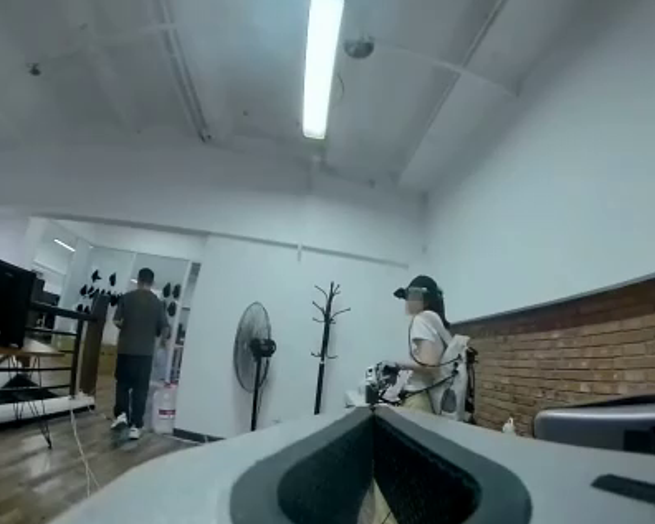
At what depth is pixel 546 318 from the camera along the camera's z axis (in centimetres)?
110.6

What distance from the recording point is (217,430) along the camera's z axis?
2.046 metres

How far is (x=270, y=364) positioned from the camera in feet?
7.466

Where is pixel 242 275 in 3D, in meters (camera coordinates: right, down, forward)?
(-0.877, 0.128, 2.552)

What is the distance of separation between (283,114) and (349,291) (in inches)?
81.71

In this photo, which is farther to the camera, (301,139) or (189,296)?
(189,296)

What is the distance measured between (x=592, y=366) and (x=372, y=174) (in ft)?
9.526

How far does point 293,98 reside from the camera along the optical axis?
238.7cm

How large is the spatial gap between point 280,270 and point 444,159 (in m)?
2.117

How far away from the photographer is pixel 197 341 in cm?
231.0

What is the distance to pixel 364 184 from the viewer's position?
3002mm

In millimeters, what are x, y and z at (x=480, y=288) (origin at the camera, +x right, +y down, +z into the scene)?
(1139, 186, 1639)

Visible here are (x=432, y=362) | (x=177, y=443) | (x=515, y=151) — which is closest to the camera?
(x=432, y=362)

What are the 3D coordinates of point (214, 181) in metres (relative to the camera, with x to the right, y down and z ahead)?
(-1.343, -0.958, 2.850)

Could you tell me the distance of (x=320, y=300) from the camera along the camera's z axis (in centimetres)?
251.0

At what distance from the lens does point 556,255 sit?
1001 mm

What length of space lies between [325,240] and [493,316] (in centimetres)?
182.6

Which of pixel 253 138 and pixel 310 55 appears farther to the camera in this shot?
pixel 253 138

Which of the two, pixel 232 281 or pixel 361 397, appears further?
pixel 232 281

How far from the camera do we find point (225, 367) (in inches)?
88.36

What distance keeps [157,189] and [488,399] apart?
394.6 centimetres

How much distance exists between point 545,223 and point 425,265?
1.615m

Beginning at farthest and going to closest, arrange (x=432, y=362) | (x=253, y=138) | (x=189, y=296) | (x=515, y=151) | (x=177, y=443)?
1. (x=189, y=296)
2. (x=253, y=138)
3. (x=177, y=443)
4. (x=515, y=151)
5. (x=432, y=362)
